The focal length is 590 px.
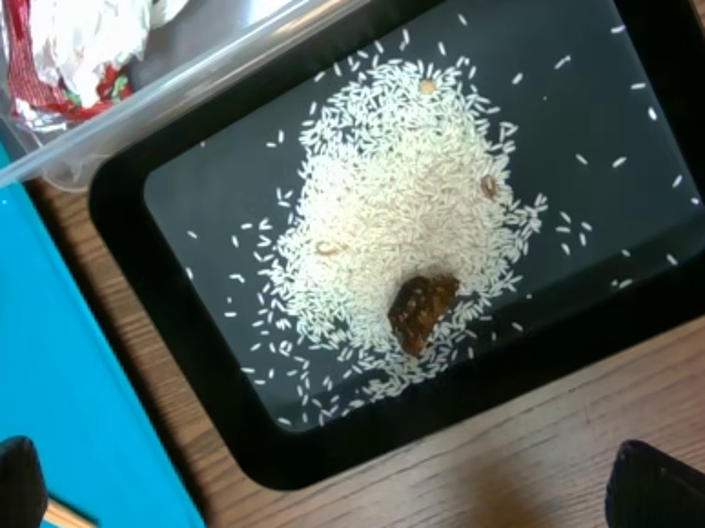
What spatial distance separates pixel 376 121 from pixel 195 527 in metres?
0.251

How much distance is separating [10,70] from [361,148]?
0.171m

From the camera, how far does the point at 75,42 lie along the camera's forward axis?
26.6 cm

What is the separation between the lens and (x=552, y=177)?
0.294m

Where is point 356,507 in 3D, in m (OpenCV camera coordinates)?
(0.002, 0.140, 0.343)

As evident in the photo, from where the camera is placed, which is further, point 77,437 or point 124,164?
point 77,437

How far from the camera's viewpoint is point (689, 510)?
0.077m

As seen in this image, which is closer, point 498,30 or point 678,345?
point 498,30

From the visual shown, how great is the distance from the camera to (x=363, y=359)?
0.320m

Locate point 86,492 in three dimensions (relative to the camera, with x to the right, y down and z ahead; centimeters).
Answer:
(-16.1, 13.9, 35.1)

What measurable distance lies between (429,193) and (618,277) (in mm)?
105

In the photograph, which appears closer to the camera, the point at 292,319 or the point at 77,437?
the point at 292,319

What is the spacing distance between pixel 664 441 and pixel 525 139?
178 millimetres

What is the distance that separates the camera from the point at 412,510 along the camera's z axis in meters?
0.341

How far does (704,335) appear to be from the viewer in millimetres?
308

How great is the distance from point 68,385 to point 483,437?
23.8cm

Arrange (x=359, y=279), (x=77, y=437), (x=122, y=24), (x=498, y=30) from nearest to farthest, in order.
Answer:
(x=122, y=24) < (x=498, y=30) < (x=359, y=279) < (x=77, y=437)

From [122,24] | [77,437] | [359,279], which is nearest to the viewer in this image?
[122,24]

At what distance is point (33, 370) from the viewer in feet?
1.099

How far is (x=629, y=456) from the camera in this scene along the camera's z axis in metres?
0.093

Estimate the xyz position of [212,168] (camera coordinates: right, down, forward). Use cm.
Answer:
(-7.3, -4.9, 30.2)

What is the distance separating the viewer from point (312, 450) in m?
0.323

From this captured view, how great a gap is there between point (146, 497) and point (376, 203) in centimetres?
22.4
